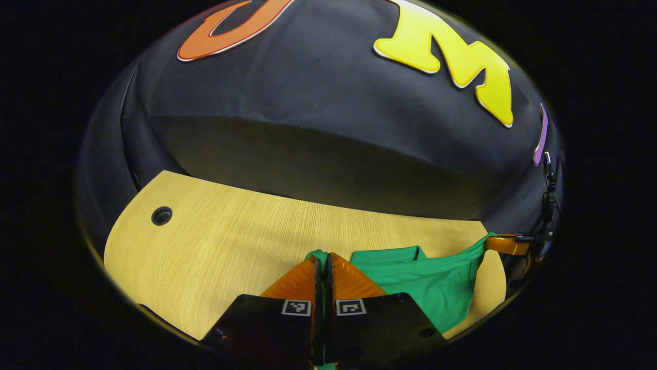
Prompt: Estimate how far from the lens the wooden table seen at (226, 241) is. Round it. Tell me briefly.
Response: Around 23 centimetres.

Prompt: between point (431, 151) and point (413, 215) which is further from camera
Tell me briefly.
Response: Point (413, 215).

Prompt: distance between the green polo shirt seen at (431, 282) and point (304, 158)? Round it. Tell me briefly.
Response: Around 35 centimetres.

